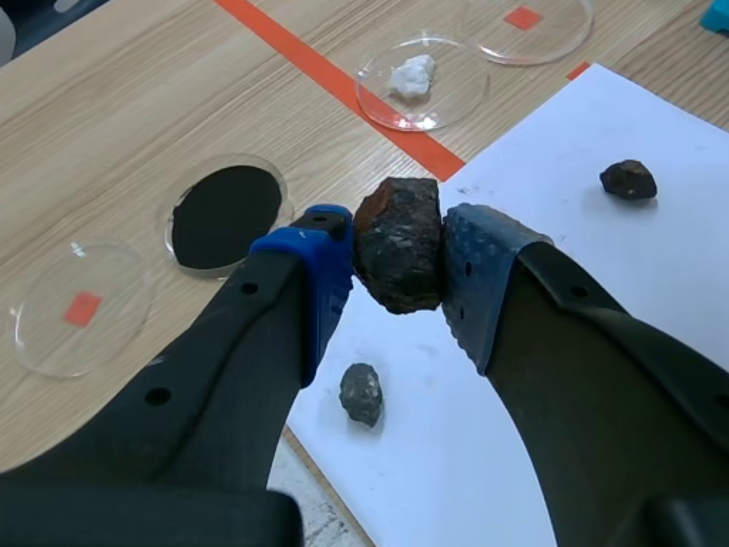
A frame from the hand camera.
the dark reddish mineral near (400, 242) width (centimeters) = 2.2
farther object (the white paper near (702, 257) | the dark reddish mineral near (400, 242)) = white paper
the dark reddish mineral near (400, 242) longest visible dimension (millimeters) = 36
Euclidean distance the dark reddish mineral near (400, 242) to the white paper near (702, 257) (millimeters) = 226
